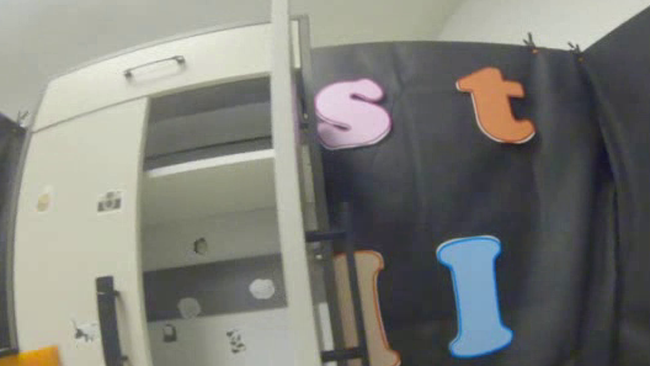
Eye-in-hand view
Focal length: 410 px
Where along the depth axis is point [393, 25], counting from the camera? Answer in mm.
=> Roughly 2341 millimetres.
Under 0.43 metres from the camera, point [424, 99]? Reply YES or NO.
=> NO.
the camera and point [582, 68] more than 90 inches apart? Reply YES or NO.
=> NO.
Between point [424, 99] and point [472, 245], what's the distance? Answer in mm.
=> ~463 millimetres
